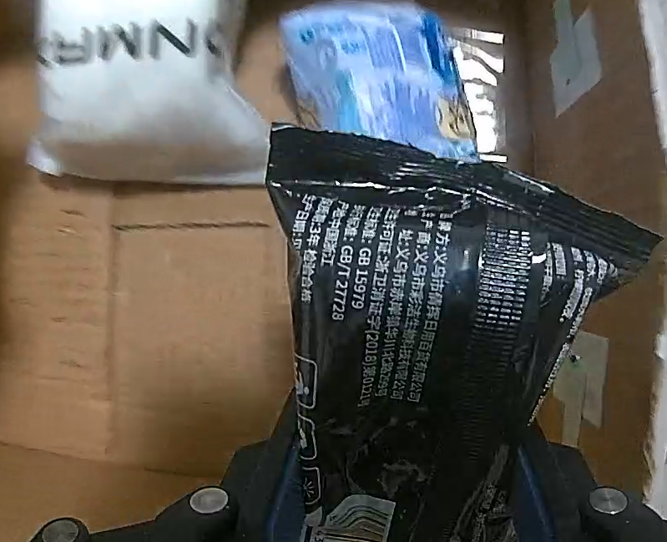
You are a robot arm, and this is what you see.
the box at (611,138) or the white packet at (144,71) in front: box
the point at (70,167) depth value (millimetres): 217
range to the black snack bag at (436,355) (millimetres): 85
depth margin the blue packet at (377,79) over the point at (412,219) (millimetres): 97
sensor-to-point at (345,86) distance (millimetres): 184
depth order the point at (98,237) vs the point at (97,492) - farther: point at (98,237)
